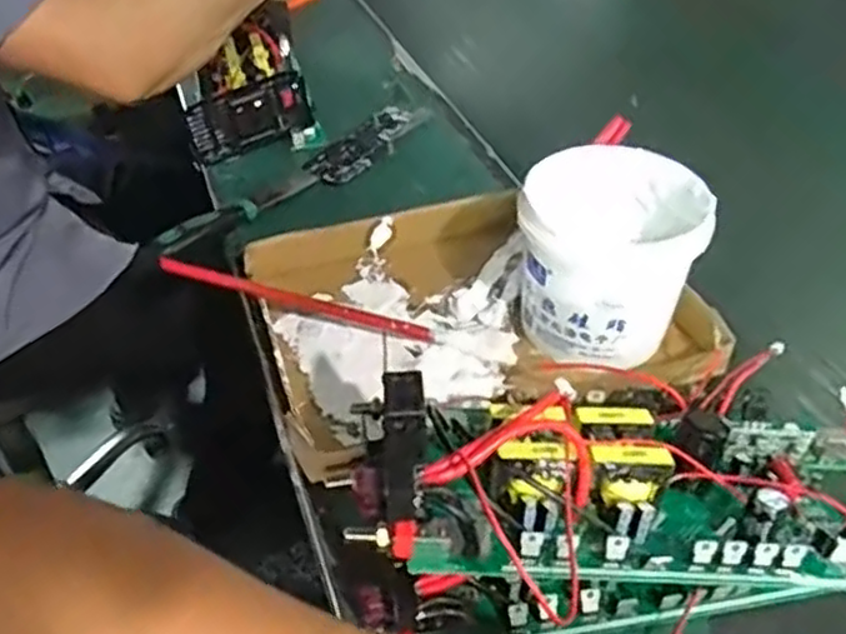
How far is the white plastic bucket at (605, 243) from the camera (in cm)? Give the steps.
Edges: (617, 145), (617, 368)
Real size ≈ 16.0 cm
Apparent size = 368 − 145 = 223 px
Focal length ≈ 790 px
Distance = focal length × real size ÷ apparent size = 790 × 16.0 ÷ 223 = 56.7 cm
